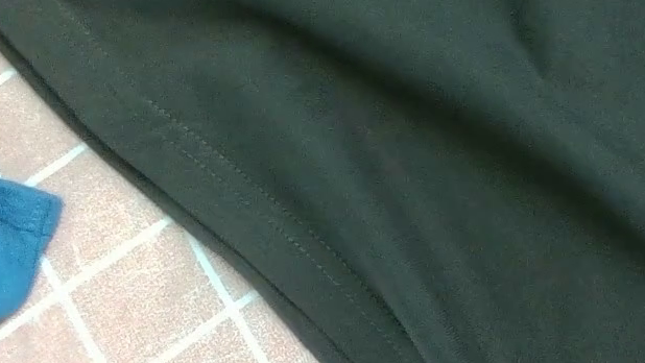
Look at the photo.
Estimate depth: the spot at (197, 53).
Around 34.3 cm.

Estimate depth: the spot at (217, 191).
Around 33.1 cm.

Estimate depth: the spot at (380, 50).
Around 32.3 cm.

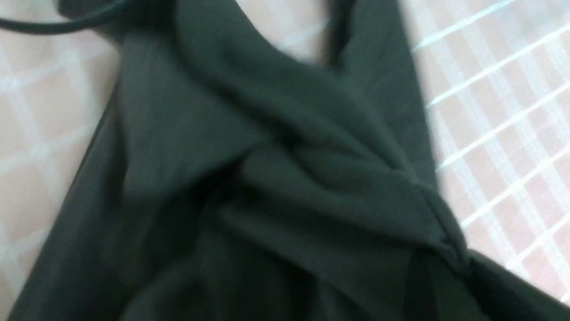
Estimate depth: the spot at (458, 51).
Around 37.0 cm.

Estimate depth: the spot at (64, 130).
Around 27.9 cm.

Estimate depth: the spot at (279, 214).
Around 22.6 cm.

